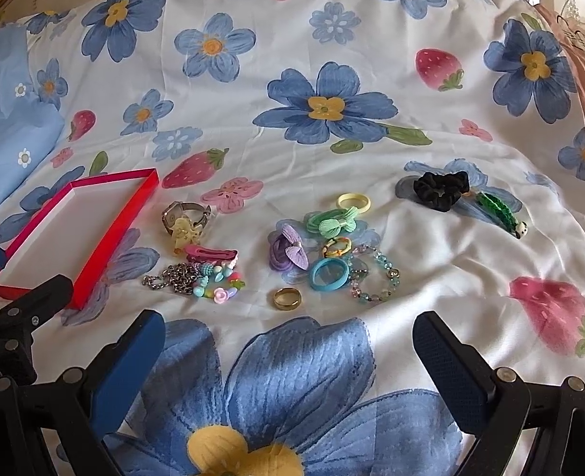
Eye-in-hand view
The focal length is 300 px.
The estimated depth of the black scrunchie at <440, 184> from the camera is 33.0 centimeters.
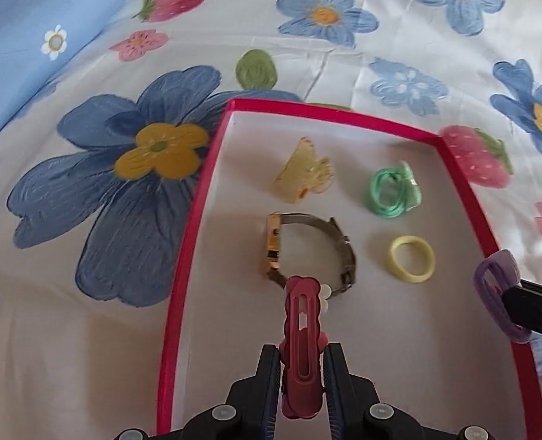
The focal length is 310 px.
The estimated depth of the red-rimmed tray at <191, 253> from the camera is 16.7 centimeters.
